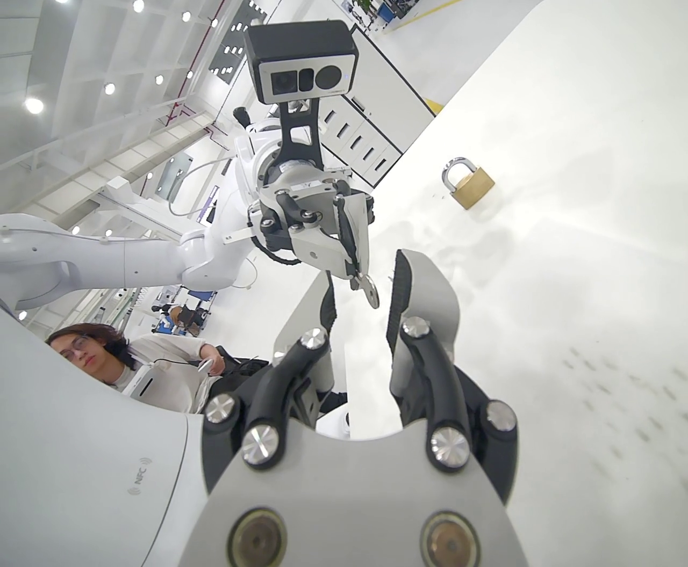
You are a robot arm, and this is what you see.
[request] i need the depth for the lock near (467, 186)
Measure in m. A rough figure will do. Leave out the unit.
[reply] 0.31
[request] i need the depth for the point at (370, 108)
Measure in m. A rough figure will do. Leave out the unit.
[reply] 2.06
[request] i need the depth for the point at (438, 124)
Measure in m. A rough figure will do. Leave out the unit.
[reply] 0.49
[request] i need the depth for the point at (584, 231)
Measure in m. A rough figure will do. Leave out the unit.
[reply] 0.20
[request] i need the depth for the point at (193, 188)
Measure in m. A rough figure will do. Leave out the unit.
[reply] 5.56
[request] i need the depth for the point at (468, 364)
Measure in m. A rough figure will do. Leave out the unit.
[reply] 0.23
